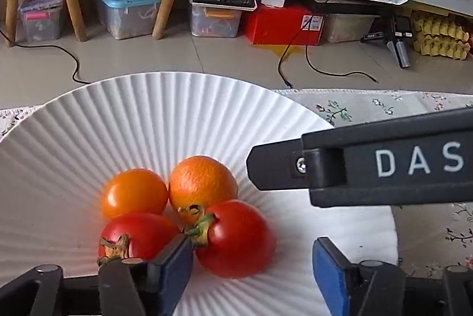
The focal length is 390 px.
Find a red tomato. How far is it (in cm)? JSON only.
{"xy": [236, 242], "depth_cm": 16.5}
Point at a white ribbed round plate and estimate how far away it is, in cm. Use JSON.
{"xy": [32, 209], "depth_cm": 16.9}
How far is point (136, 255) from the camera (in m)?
0.150
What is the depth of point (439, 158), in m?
0.072
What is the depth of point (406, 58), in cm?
117.9
